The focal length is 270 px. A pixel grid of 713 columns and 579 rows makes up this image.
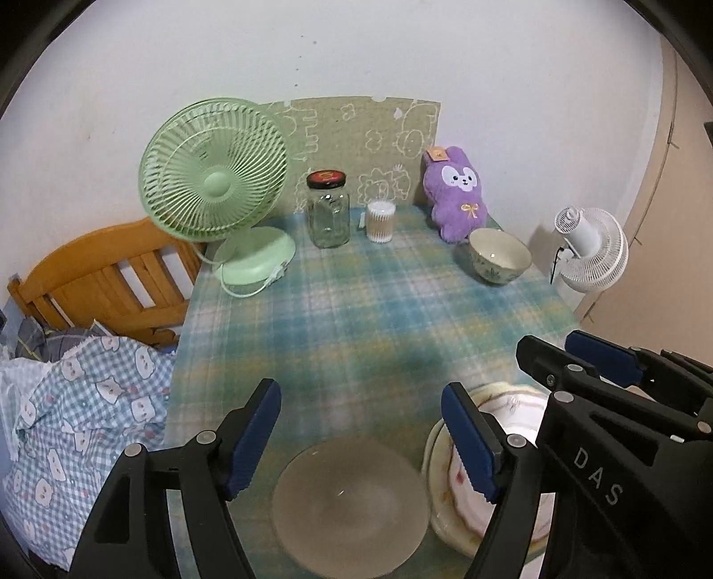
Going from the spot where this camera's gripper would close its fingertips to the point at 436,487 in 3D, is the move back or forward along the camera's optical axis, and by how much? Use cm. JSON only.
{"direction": "forward", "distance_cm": 8.6}

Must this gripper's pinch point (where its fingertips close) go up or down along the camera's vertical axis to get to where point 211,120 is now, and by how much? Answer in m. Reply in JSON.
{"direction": "up", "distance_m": 0.263}

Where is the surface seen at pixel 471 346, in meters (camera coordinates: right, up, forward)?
(0.164, -0.052, 0.377)

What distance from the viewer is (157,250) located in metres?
0.541

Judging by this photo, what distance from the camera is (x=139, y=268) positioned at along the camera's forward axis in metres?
0.541

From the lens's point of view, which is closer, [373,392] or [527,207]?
[373,392]

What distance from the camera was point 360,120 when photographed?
1.516 ft

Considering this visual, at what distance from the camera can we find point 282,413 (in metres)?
0.311

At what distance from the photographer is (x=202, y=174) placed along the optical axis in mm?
264

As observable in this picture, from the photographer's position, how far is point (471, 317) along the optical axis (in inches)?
16.30

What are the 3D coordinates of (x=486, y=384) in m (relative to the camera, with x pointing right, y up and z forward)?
(0.172, -0.099, 0.335)

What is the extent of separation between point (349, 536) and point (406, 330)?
0.952 feet

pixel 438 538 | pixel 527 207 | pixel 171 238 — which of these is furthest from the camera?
pixel 527 207

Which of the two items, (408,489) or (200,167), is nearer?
(408,489)

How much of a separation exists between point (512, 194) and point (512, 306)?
43.4 centimetres

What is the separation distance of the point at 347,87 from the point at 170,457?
58.9 cm

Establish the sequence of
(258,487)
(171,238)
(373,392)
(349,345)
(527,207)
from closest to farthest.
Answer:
(258,487) → (373,392) → (349,345) → (171,238) → (527,207)

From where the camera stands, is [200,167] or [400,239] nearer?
[200,167]

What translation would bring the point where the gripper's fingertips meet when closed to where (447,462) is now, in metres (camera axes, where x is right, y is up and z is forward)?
(0.087, -0.115, 0.101)

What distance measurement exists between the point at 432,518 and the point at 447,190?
0.555 m

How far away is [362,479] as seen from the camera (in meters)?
0.186

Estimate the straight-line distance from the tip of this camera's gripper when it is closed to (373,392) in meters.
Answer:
0.213

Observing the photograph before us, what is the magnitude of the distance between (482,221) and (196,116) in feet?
1.829

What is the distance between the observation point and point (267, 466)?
264 mm

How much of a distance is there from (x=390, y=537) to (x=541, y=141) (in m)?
0.884

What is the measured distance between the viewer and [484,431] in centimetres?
7.7

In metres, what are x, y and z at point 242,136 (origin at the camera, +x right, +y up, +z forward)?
(-0.142, 0.212, 0.261)
